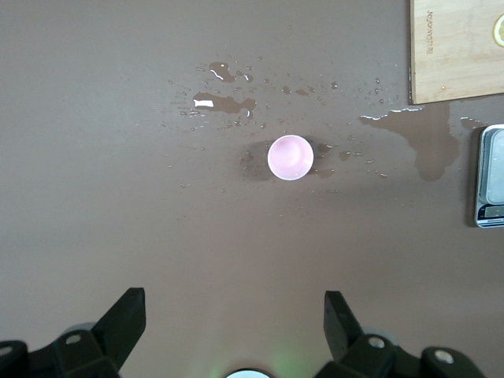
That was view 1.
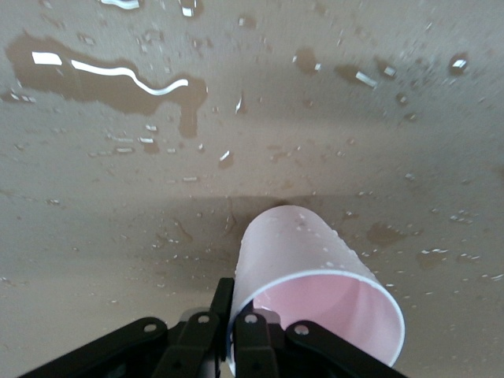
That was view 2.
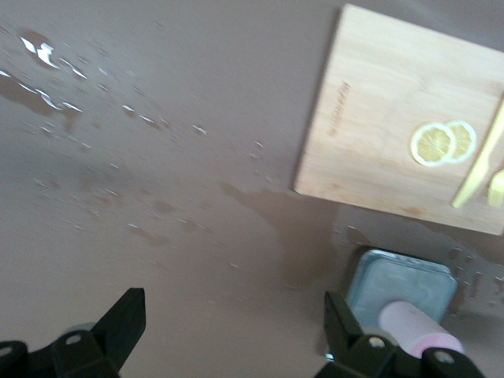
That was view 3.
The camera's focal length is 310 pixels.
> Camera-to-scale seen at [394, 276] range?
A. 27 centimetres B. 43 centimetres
B.
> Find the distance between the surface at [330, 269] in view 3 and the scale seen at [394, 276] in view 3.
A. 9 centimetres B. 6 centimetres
A.
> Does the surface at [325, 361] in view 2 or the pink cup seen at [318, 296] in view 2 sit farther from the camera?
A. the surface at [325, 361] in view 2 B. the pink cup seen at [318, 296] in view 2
B.
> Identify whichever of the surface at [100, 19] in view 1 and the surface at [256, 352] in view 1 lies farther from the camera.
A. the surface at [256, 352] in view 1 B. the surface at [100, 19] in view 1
A.
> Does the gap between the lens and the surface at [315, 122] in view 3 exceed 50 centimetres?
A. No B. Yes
A.
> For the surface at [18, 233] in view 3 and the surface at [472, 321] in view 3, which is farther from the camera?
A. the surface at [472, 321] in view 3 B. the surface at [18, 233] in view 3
A.
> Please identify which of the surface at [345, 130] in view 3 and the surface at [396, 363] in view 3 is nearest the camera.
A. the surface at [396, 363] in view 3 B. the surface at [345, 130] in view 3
A.
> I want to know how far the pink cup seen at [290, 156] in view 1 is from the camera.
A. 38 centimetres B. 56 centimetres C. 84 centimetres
B.
